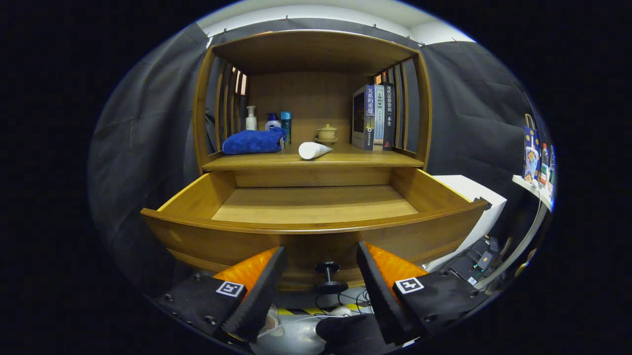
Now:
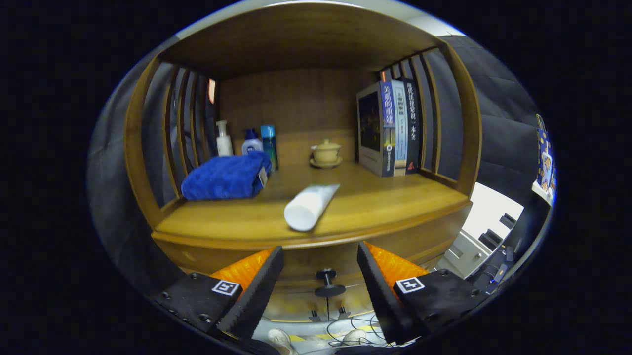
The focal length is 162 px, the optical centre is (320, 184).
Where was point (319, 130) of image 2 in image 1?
[324, 118]
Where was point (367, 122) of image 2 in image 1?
[357, 113]
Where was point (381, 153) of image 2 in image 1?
[364, 133]
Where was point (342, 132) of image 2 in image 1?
[341, 121]
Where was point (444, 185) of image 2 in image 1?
[409, 156]
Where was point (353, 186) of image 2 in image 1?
[341, 151]
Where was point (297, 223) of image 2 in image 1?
[305, 154]
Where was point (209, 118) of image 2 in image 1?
[241, 103]
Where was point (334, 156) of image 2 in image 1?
[332, 135]
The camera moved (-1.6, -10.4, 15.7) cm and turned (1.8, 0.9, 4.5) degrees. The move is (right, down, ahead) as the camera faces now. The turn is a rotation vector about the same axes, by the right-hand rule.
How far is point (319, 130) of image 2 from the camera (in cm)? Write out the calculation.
In image 1: (324, 118)
Lens distortion: too large to triangulate
Depth ≈ 48.1 cm
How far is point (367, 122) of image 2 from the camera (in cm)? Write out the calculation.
In image 1: (357, 113)
Lens distortion: too large to triangulate
Depth ≈ 38.1 cm
